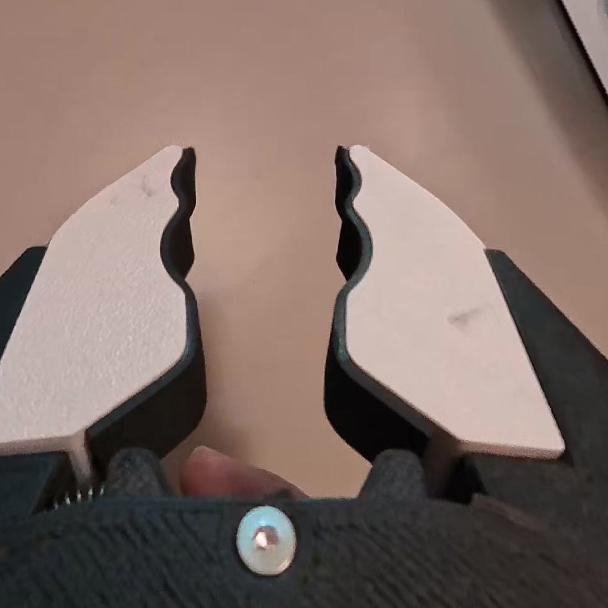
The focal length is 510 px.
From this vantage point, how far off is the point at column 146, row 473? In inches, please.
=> Approximately 2.5 inches
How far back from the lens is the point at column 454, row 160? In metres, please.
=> Approximately 0.279 metres
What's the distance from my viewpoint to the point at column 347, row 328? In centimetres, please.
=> Approximately 8.1 centimetres
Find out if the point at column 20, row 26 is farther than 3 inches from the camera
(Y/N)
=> Y
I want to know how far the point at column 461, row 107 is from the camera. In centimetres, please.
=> Approximately 28.7 centimetres
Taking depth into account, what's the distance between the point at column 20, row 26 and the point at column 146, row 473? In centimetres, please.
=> Approximately 21.2 centimetres
